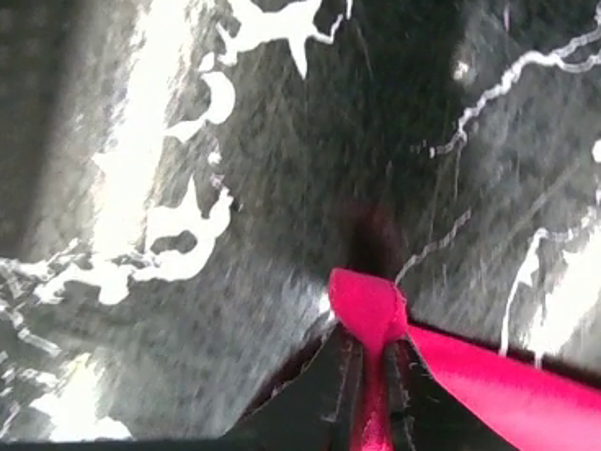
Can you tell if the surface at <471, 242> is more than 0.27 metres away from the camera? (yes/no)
No.
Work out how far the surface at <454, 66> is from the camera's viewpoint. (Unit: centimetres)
12.4 centimetres.
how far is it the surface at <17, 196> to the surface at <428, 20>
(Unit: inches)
3.7 inches.
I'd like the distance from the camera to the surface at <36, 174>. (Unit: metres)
0.143 metres.
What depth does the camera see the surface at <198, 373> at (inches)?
6.6 inches.
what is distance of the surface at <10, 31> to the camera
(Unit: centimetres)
12.9 centimetres.
